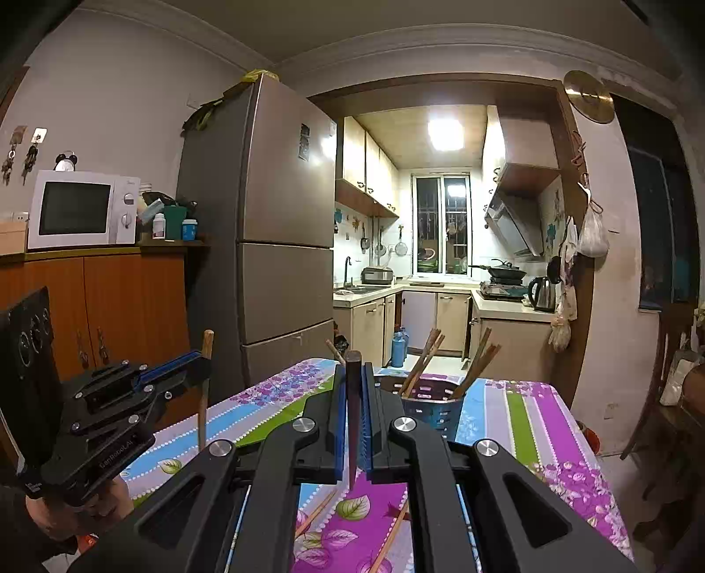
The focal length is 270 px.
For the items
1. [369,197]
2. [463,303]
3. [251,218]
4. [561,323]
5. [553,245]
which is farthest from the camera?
[463,303]

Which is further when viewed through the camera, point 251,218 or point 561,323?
point 561,323

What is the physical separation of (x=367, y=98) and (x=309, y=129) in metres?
0.64

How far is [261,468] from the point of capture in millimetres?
56

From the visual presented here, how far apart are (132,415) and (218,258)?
919 millimetres

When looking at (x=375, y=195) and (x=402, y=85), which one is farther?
(x=375, y=195)

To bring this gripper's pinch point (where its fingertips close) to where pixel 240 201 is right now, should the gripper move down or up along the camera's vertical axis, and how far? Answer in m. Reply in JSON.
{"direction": "up", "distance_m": 0.371}

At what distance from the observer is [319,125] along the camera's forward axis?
1.09 metres

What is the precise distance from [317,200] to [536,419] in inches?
45.17

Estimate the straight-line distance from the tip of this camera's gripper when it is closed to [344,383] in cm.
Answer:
2.4

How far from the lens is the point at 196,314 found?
1023 millimetres

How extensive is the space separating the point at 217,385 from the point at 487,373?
1455mm

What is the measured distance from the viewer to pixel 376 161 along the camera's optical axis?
249.2 centimetres

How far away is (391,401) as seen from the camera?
9.5 cm

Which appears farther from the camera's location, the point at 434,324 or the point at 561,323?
the point at 434,324

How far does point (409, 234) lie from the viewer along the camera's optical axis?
342.7cm

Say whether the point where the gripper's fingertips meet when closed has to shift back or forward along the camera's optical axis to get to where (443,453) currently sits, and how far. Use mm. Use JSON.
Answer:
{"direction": "back", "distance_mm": 69}

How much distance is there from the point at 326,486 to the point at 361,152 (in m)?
2.41

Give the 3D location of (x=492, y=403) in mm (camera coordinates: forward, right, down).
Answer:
(536, 328, 239)

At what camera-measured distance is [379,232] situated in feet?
11.56

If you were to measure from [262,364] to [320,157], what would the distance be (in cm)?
94.3

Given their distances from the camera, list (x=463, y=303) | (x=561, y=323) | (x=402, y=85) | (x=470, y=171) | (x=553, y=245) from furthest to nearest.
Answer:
(x=470, y=171) → (x=463, y=303) → (x=553, y=245) → (x=402, y=85) → (x=561, y=323)

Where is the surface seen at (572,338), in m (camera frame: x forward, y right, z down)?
(1.056, 1.152, 0.199)

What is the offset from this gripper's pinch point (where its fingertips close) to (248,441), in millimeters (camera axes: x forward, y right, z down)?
(284, -184, 216)

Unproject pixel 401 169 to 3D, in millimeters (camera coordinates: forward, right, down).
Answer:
(3326, 686, -1766)

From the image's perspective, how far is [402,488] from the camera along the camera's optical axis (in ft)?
1.02

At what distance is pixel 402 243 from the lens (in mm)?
3464
